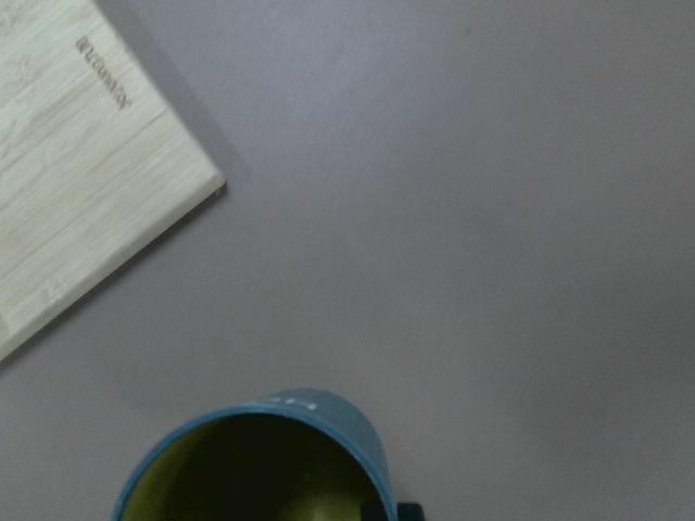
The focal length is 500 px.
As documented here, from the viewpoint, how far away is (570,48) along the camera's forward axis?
333mm

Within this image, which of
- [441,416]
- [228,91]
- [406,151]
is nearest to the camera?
[441,416]

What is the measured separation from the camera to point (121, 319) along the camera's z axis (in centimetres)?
36.0

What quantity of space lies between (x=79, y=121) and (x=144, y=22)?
3.58 inches

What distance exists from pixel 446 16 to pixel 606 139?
0.446 ft

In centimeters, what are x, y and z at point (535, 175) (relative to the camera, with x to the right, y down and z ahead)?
(12.2, -5.5, 32.8)

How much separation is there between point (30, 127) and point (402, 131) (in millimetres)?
272

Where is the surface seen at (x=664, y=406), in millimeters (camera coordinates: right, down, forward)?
(190, 89, 301)

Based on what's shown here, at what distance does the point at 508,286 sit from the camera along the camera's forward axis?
1.061ft

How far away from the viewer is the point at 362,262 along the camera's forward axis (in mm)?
339

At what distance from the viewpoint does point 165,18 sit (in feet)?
1.239

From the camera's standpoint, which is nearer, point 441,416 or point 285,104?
point 441,416

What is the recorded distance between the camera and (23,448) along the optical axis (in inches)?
14.23

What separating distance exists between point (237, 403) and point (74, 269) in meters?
0.148

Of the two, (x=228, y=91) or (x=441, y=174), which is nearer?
(x=441, y=174)

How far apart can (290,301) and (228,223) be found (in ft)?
0.235

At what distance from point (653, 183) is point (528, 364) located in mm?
139

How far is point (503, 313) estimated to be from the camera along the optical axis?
32.2 centimetres

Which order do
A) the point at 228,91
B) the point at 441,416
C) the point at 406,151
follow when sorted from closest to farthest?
the point at 441,416, the point at 406,151, the point at 228,91

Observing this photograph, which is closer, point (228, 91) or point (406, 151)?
point (406, 151)

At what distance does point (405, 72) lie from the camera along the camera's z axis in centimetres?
34.8

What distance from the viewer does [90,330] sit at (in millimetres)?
363

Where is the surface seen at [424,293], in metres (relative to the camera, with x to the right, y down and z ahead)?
(0.050, 0.023, 0.331)
